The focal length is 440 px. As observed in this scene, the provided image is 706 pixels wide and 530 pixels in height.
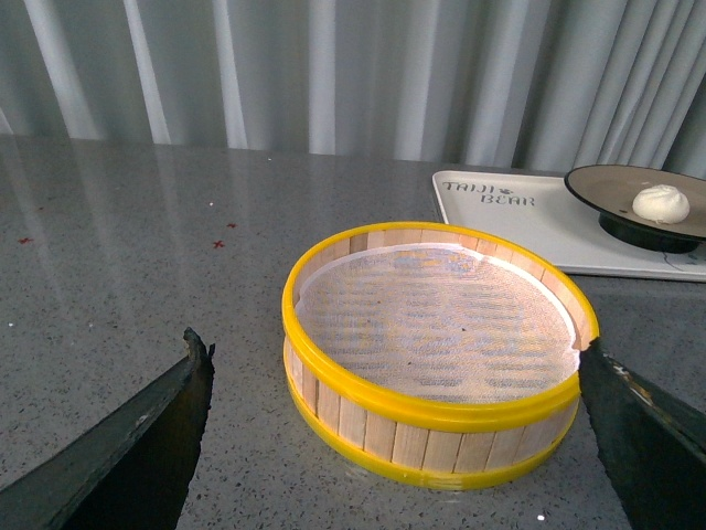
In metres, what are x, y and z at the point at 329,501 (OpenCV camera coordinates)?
(-0.013, 0.131, 0.248)

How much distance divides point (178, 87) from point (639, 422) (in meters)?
0.804

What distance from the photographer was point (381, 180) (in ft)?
2.207

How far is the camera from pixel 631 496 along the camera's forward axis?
0.084m

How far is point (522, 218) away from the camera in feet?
1.935

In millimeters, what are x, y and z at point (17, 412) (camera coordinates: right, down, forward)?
(-223, 94, 291)

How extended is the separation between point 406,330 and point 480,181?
0.429 meters

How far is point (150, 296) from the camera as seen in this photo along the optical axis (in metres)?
0.403

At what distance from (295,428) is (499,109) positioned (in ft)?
2.012

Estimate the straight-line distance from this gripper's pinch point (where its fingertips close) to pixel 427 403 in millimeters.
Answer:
138

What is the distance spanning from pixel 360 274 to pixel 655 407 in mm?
318

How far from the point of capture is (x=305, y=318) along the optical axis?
325 millimetres

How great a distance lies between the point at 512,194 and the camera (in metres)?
0.654

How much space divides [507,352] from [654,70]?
586 millimetres

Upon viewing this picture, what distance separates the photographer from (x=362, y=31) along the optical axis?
669mm

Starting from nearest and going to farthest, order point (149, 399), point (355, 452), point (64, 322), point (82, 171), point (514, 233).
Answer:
point (149, 399) < point (355, 452) < point (64, 322) < point (514, 233) < point (82, 171)

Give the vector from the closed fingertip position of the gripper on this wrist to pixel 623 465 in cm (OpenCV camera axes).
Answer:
(4.4, 1.6, -1.7)

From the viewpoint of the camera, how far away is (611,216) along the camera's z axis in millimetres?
498

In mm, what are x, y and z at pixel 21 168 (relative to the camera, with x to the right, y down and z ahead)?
(-498, -155, 657)

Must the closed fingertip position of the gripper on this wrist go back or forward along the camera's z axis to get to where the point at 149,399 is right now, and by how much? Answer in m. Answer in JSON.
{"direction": "back", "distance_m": 0.023}

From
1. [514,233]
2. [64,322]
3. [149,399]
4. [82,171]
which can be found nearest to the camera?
[149,399]

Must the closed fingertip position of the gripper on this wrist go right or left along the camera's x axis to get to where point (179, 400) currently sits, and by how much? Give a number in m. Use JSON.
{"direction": "left", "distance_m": 0.041}

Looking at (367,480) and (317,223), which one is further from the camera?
(317,223)

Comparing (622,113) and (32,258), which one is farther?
(622,113)

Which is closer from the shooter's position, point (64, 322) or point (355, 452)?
point (355, 452)

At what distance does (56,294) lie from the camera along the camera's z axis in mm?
401

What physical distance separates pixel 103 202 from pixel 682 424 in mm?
633
